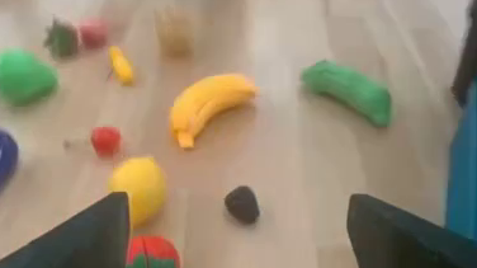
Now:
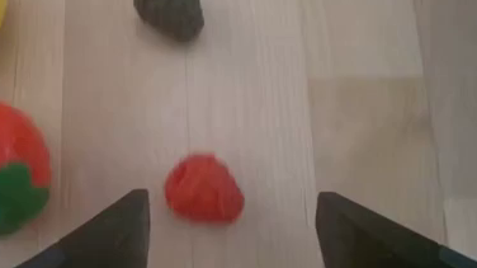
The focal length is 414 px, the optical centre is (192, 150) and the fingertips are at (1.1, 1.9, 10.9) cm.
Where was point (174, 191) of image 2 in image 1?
out of view
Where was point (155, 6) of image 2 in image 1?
[235, 203]
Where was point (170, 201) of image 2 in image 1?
out of view
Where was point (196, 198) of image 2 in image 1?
out of view
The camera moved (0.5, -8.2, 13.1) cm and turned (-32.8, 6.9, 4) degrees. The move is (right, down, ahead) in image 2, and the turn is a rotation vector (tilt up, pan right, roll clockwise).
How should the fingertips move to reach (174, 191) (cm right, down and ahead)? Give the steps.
Match in image 1: out of view, so can't triangulate
Depth ≈ 13.7 cm
Right of the camera = (x − centre x) × depth ÷ focal length = (174 − 192) × 13.7 ÷ 414 = -0.6 cm
Down from the camera = (y − centre y) × depth ÷ focal length = (191 − 150) × 13.7 ÷ 414 = 1.4 cm
From the fingertips = (right, down, depth) − fingertips = (-0.6, 1.4, 13.7) − (1.1, 1.9, 10.9) = (-1.7, -0.5, 2.8) cm
If I closed now, would that point be between the fingertips? no
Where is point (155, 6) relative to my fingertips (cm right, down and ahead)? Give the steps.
Match in image 1: (235, 203)
Lens distortion: small
Without the rotation = (235, 203) rotated by (32.8, -6.9, -4) degrees = (180, -49)
Parallax in y = -49 − 6 = -55 px
Pixels from centre = -49 − 150 = -199 px
Depth = (focal length × move down − pixels from centre × move ahead) ÷ parallax = (414 × (-8.2) − (-199) × 13.1) ÷ (-55) = (-3394.8 − (-2606.9)) ÷ (-55) = -787.9 ÷ (-55) = 14.3 cm
Right of the camera = (x − centre x) × depth ÷ focal length = (155 − 192) × 14.3 ÷ 414 = -1.3 cm
Down from the camera = (y − centre y) × depth ÷ focal length = (6 − 150) × 14.3 ÷ 414 = -5.0 cm
From the fingertips = (right, down, depth) − fingertips = (-1.3, -5.0, 14.3) − (1.1, 1.9, 10.9) = (-2.4, -6.9, 3.4) cm
If I closed now, would that point be between the fingertips? no
